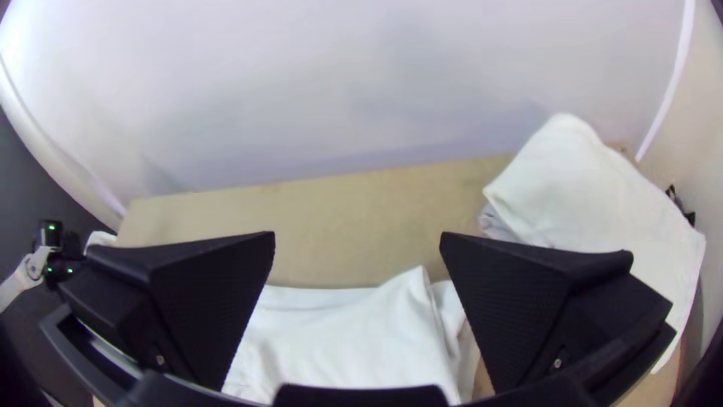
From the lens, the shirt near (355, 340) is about 24 centimetres away.
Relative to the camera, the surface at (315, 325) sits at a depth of 26 centimetres.
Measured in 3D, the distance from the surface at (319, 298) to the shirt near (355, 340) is 7 centimetres.
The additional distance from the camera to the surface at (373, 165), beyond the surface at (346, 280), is 21 centimetres.
